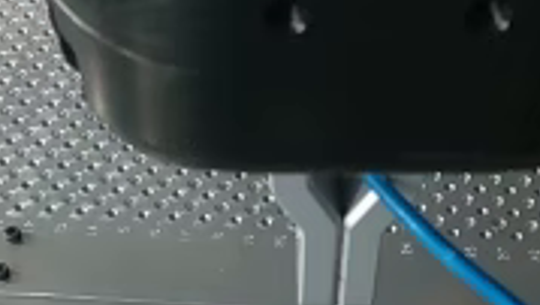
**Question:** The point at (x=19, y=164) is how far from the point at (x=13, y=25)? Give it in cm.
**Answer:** 15.5 centimeters.

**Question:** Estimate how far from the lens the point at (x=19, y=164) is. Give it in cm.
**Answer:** 61.8 centimeters.

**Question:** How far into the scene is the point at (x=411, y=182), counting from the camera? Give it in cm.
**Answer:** 61.5 centimeters.

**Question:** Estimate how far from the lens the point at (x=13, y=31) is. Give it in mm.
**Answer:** 721 millimeters.

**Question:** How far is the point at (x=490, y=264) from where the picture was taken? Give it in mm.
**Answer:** 565 millimeters.

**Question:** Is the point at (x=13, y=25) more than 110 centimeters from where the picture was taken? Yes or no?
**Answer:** No.

